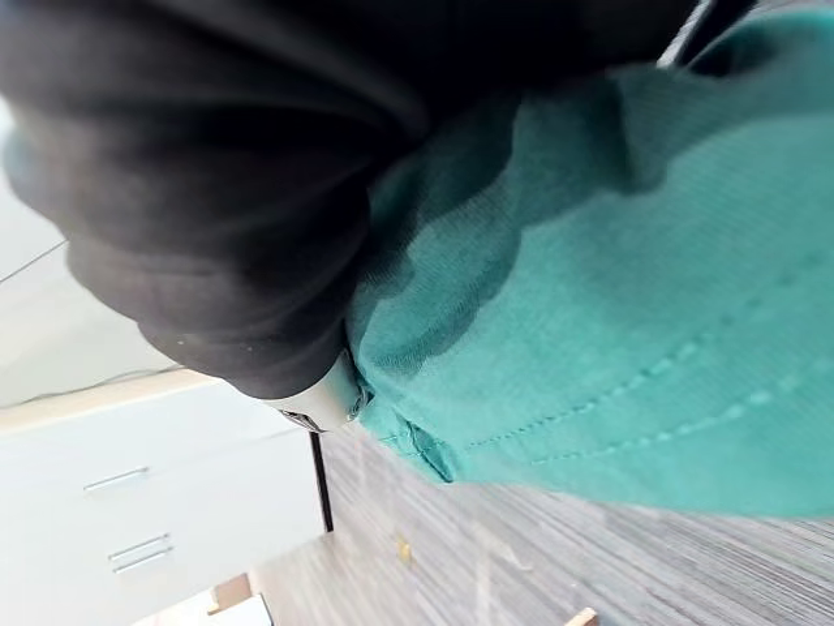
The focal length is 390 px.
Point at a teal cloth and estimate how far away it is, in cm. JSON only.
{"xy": [592, 316], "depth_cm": 6.8}
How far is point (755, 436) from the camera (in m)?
0.06
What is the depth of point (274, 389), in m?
0.08
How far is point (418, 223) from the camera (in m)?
0.07
